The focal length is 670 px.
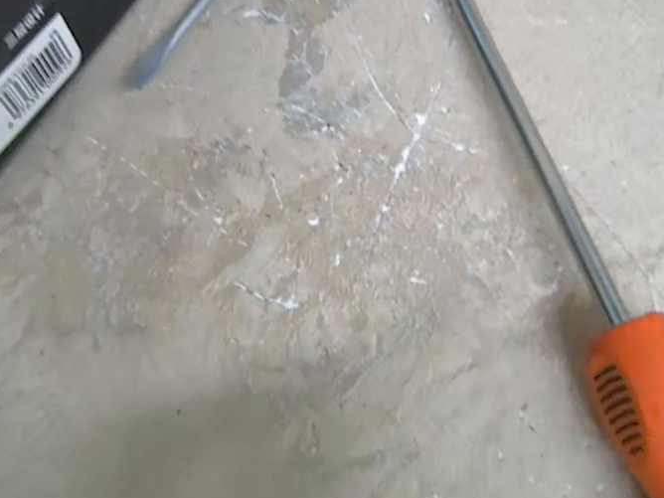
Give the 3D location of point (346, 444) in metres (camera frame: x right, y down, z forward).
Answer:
(0.003, 0.045, 0.170)

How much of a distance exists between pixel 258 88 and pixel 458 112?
61 mm

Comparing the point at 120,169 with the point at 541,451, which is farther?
the point at 120,169

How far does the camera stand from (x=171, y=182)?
0.198 m

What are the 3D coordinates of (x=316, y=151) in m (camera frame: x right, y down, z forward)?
(-0.005, -0.028, 0.195)

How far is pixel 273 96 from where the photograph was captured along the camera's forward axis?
7.98 inches

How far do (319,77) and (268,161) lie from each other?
3.0cm

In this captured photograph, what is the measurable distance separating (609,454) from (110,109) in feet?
0.548

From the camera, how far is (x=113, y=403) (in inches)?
7.08

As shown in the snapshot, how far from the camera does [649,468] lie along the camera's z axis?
0.475 ft

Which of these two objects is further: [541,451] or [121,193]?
[121,193]

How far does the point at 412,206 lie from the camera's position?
0.187 meters

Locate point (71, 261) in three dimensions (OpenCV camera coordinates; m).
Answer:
(-0.076, 0.003, 0.193)

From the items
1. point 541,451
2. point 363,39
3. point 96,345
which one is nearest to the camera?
point 541,451

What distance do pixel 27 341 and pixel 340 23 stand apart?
0.128 meters

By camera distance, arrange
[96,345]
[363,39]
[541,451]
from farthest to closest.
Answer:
1. [363,39]
2. [96,345]
3. [541,451]

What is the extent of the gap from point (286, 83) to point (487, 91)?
0.061m

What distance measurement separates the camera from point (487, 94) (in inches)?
7.69

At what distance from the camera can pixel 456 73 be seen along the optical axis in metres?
0.198

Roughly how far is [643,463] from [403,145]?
9.6 cm

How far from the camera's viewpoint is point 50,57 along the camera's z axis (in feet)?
0.628

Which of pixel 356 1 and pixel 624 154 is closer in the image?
pixel 624 154

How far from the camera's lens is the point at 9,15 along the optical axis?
0.171 metres
